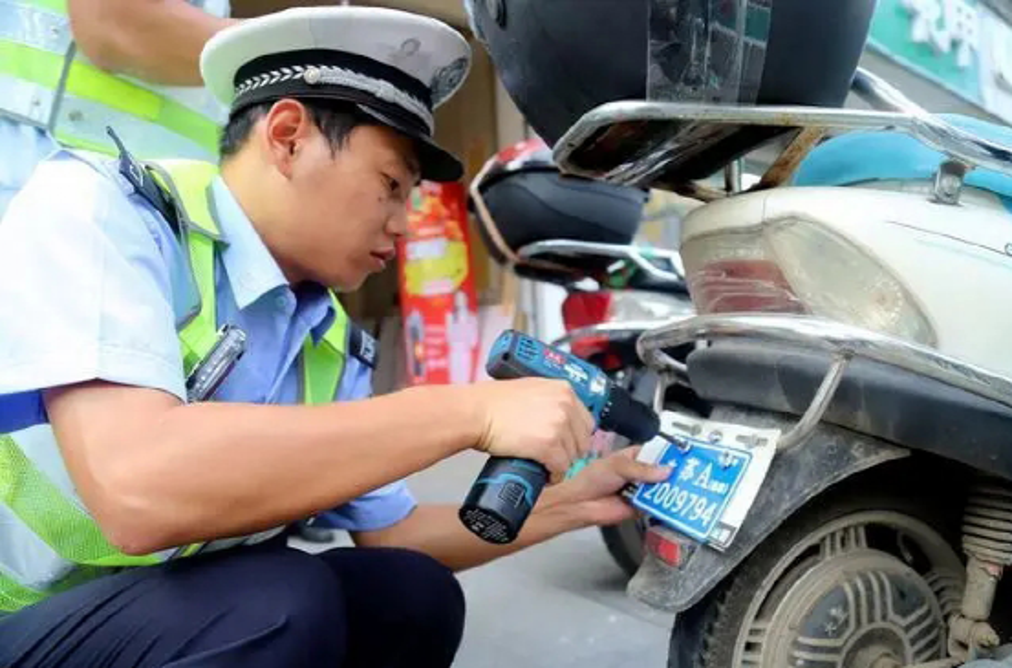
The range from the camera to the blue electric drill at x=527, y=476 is 1.45 meters.
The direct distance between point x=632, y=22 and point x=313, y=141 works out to 0.36 meters.
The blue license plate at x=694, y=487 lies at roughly 1.54 meters from the camera.
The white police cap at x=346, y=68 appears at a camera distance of 1.61 meters.
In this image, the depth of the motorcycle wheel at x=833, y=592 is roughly 1.54 meters.
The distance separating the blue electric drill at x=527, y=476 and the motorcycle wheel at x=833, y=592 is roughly 0.34 meters.
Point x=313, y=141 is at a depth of 1.58 meters.
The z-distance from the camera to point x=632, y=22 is 1.43 meters.
